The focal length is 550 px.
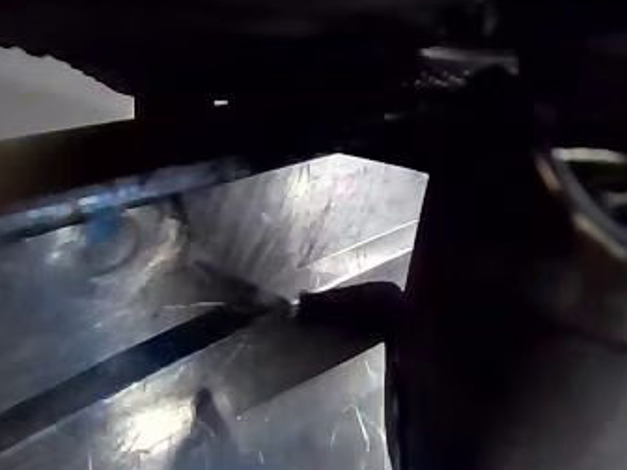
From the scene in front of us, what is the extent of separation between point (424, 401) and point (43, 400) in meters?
0.05

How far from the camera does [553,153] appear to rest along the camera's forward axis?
1.93 inches

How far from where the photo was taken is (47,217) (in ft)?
0.20

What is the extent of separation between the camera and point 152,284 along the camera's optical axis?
0.274 feet

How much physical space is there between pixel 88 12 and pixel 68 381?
0.183 feet

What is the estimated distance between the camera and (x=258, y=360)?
0.10m

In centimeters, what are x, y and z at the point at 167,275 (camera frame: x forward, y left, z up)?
(8.4, 2.2, -0.6)

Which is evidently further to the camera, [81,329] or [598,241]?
[81,329]

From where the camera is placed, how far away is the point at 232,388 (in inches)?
3.88

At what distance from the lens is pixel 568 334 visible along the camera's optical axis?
0.05 meters

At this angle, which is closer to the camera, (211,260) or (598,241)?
(598,241)

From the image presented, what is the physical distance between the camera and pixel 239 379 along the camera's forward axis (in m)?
0.10

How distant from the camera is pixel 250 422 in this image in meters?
0.10

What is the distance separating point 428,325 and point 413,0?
0.04 m

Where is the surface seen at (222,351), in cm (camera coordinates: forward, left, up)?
(9.5, 1.6, -2.0)

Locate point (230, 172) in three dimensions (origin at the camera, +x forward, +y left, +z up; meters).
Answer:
(0.070, 0.011, 0.008)

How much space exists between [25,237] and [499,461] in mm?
61

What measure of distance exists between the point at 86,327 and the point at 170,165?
1.20 inches

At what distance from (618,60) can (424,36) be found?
16 millimetres

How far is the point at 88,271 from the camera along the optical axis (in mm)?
77
